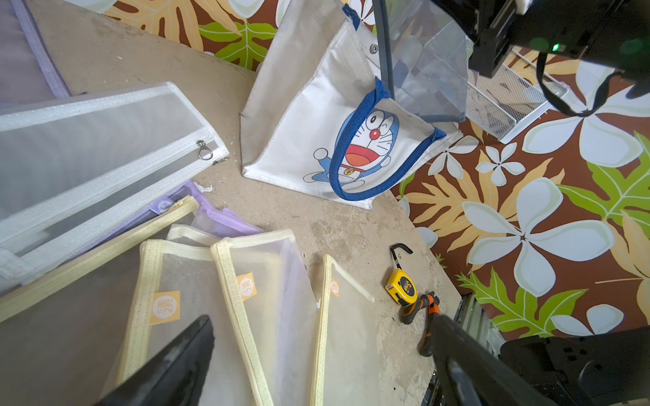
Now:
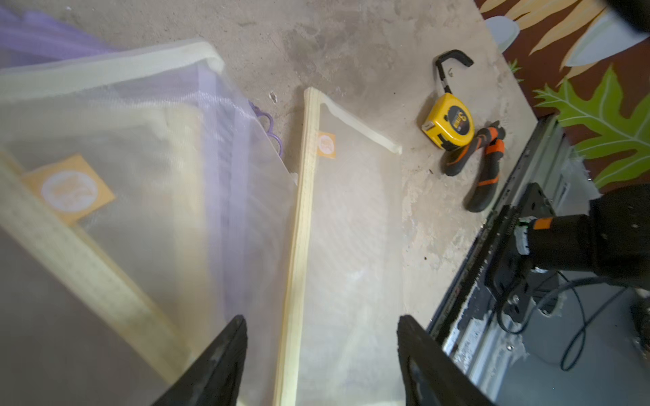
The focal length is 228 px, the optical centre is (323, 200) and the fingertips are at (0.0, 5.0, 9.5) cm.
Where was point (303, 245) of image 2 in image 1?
[323, 348]
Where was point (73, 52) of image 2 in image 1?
[245, 229]
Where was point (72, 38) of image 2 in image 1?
[243, 222]
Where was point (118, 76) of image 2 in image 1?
[261, 241]
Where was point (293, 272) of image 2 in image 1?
[318, 367]
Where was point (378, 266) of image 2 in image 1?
[362, 385]
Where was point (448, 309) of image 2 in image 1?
out of view
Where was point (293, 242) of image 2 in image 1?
[318, 343]
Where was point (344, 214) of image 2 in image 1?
[342, 336]
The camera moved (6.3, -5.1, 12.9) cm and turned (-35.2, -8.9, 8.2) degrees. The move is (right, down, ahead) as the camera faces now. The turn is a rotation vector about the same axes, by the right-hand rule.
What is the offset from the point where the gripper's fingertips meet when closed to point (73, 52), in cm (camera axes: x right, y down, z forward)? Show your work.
In image 1: (245, 229)
Lens distortion: small
Corrected for the turn = (245, 229) rotated by (35.2, 8.9, -8.2) degrees = (272, 91)
Parallax in x = 272 - 73 = 199 px
Pixels from centre = 272 - 323 = -51 px
Depth = (focal length · move right - pixels from centre · move ahead) / parallax = (228 · 6.3 - (-51) · 12.9) / 199 = (1436.4 - (-657.9)) / 199 = 2094.3 / 199 = 10.5 cm
Right of the camera ≈ -11.6 cm
Down from the camera ≈ -6.4 cm
Offset = (right, down, depth) - fingertips = (-11.6, -6.4, 10.5) - (0.0, 5.0, 9.5) = (-11.6, -11.4, 1.0) cm
Between the fingers? no
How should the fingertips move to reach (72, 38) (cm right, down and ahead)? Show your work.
In image 1: (243, 222)
Lens distortion: small
Corrected for the turn = (243, 222) rotated by (35.2, 8.9, -8.2) degrees = (268, 83)
Parallax in x = 268 - 72 = 196 px
Pixels from centre = 268 - 323 = -55 px
Depth = (focal length · move right - pixels from centre · move ahead) / parallax = (228 · 6.3 - (-55) · 12.9) / 196 = (1436.4 - (-709.5)) / 196 = 2145.9 / 196 = 10.9 cm
Right of the camera ≈ -12.1 cm
Down from the camera ≈ -7.3 cm
Offset = (right, down, depth) - fingertips = (-12.1, -7.3, 10.9) - (0.0, 5.0, 9.5) = (-12.1, -12.3, 1.4) cm
Between the fingers? no
